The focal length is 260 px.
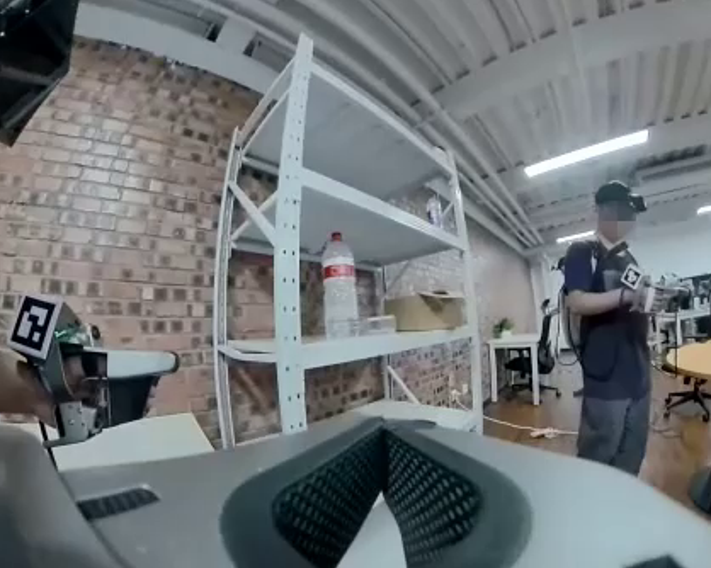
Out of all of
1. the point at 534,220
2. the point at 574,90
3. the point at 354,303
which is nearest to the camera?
the point at 354,303

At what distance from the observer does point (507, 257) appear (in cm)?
406.5

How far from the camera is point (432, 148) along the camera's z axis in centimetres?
113.5

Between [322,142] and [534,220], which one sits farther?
[534,220]

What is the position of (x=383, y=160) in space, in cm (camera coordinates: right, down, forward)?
(13.2, -61.9, 121.3)

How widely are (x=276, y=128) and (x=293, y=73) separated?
13.23 inches

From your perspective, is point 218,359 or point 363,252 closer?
point 218,359

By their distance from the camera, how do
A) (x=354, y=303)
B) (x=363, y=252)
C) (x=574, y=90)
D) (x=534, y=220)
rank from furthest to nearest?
(x=534, y=220)
(x=574, y=90)
(x=363, y=252)
(x=354, y=303)

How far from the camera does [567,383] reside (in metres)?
2.592

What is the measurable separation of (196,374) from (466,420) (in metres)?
1.130

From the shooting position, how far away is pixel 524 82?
1332mm

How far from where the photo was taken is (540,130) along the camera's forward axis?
209.6cm

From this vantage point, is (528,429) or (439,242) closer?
(439,242)

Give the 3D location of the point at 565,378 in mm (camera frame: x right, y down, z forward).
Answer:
(2968, 1353, 2831)

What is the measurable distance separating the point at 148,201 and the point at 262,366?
823 millimetres

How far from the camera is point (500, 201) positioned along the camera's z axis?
299.2 centimetres

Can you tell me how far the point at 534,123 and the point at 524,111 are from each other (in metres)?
0.237

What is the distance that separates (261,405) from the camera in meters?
1.026

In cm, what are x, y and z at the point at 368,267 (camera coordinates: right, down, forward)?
(7.6, -9.9, 155.8)

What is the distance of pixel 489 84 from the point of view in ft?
4.935

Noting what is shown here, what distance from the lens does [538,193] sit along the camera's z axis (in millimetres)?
3268

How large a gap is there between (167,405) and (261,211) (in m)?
0.779

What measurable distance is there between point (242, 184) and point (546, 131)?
2.977 m
